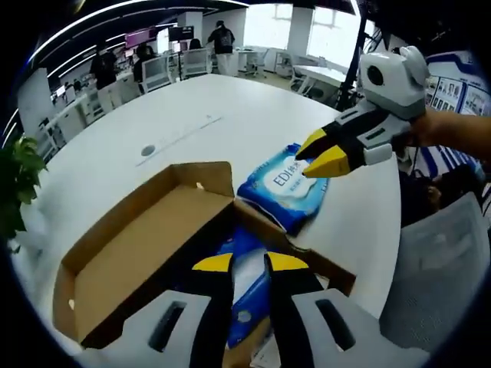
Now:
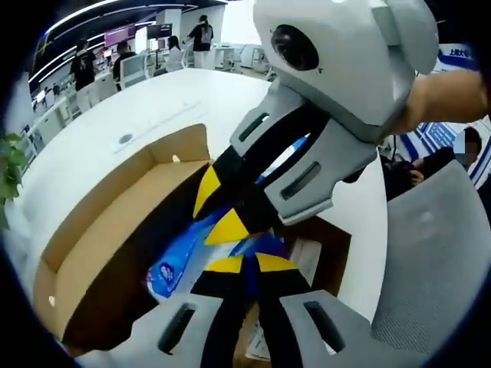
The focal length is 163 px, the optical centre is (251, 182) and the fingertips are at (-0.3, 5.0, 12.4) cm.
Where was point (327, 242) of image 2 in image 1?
[334, 278]
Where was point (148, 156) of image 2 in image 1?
[172, 176]
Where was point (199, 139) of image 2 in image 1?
[223, 176]
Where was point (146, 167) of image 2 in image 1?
[170, 186]
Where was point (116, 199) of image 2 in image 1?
[141, 214]
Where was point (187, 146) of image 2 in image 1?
[212, 178]
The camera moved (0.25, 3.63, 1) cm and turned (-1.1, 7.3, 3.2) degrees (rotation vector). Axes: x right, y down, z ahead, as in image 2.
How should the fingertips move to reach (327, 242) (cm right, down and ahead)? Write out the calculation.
In image 1: (334, 278)
Lens distortion: too large to triangulate
Depth ~ 13.3 cm
Right of the camera ~ 7.1 cm
Down from the camera ~ 5.6 cm
Offset = (right, down, depth) - fingertips = (7.1, 5.6, 13.3) - (-0.3, 5.0, 12.4) = (7.4, 0.6, 0.9) cm
Would closing now pinch that exact spot? no
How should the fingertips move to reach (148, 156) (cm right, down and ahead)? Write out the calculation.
In image 1: (172, 176)
Lens distortion: too large to triangulate
Depth ~ 23.0 cm
Right of the camera ~ -17.2 cm
Down from the camera ~ -4.4 cm
Offset = (right, down, depth) - fingertips = (-17.2, -4.4, 23.0) - (-0.3, 5.0, 12.4) = (-16.9, -9.4, 10.6) cm
Would closing now pinch that exact spot? no
